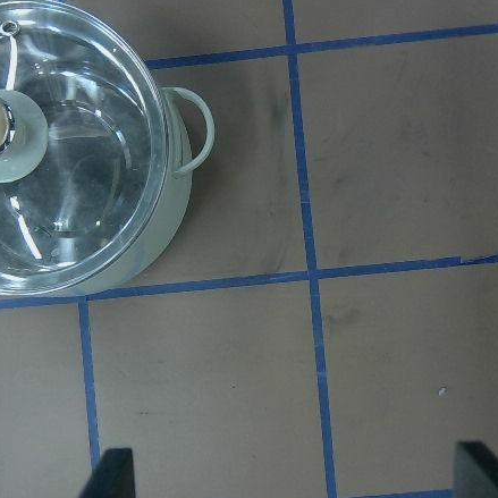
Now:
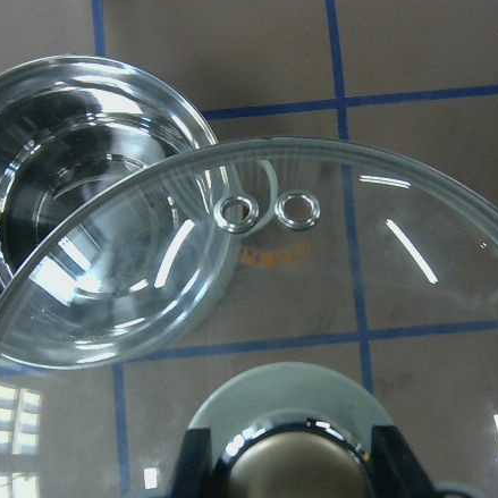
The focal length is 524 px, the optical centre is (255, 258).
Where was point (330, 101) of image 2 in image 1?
[282, 48]
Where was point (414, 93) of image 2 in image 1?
[363, 39]
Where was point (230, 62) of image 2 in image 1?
[185, 11]
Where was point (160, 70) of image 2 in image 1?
[118, 20]
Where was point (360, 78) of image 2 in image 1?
[310, 25]
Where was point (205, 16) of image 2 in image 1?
out of view
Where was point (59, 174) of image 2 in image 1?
hidden
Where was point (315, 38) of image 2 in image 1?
out of view
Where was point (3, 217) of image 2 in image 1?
out of view
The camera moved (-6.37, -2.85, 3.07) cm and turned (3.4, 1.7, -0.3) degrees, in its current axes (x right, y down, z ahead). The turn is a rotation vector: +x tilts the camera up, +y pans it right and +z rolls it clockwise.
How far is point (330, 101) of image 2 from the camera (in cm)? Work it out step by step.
Match in image 1: (282, 48)
Lens distortion: small
With the camera's turn undone = (282, 48) rotated by (-3.4, -1.7, 0.3) degrees = (267, 84)
Disparity in x = 267 - 330 = -63 px
Pixels from centre = 267 - 255 = 12 px
Depth = (focal length · move right - pixels from centre · move ahead) / disparity = (524 · (-6.37) - 12 · 3.07) / (-63) = (-3337.88 - 36.84) / (-63) = -3374.72 / (-63) = 53.6 cm
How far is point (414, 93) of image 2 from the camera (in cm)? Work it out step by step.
Match in image 1: (363, 39)
Lens distortion: small
With the camera's turn undone = (363, 39) rotated by (-3.4, -1.7, 0.3) degrees = (346, 76)
Disparity in x = 346 - 414 = -68 px
Pixels from centre = 346 - 255 = 91 px
Depth = (focal length · move right - pixels from centre · move ahead) / disparity = (524 · (-6.37) - 91 · 3.07) / (-68) = (-3337.88 - 279.37) / (-68) = -3617.25 / (-68) = 53.2 cm
